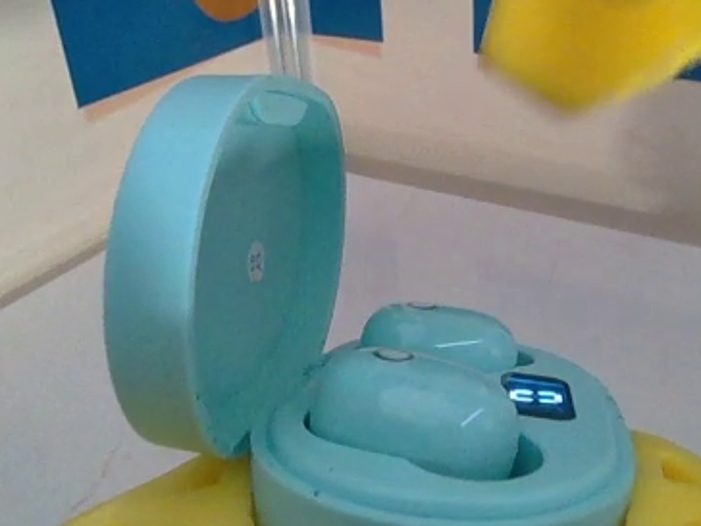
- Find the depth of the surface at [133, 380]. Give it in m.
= 0.068
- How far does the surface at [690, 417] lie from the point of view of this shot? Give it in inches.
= 18.4
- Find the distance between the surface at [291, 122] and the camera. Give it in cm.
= 9.1
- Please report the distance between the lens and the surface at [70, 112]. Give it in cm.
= 69.1
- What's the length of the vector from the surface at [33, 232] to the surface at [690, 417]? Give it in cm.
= 55.3
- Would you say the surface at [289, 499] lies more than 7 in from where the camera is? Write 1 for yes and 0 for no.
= 0
